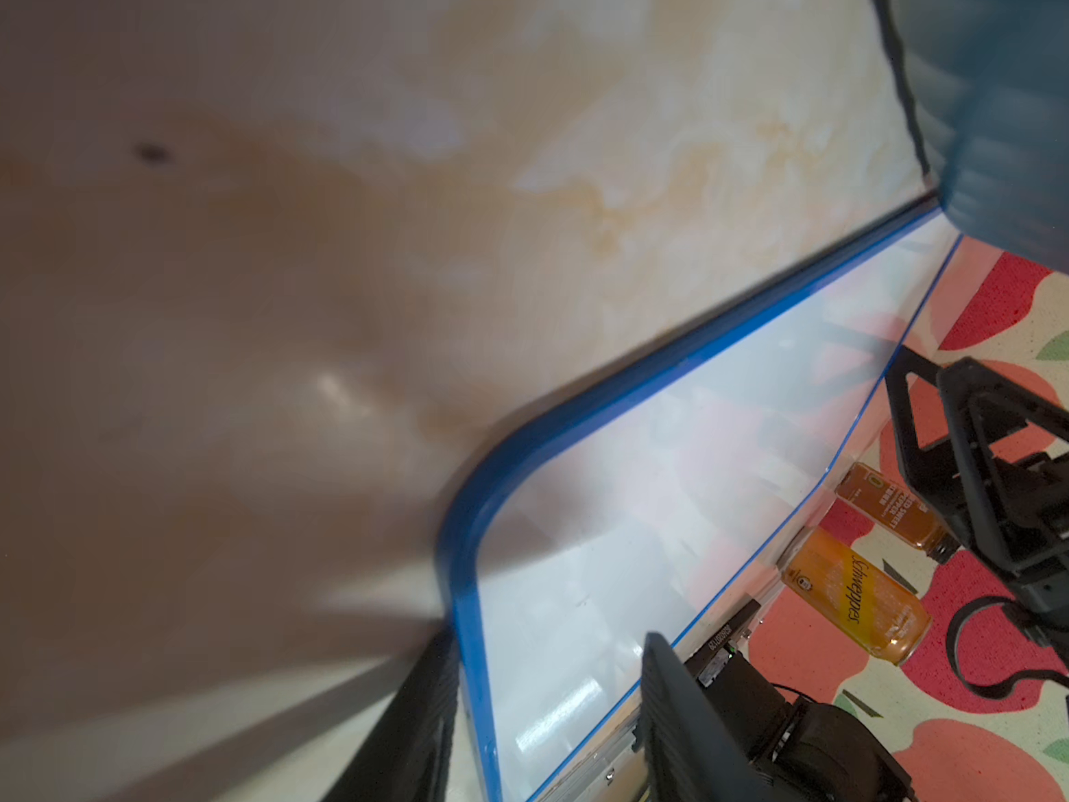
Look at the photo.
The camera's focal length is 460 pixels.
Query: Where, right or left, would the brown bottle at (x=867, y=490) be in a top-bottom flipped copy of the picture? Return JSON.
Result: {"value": "right"}
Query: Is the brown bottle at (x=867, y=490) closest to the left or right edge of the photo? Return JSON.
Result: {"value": "right"}
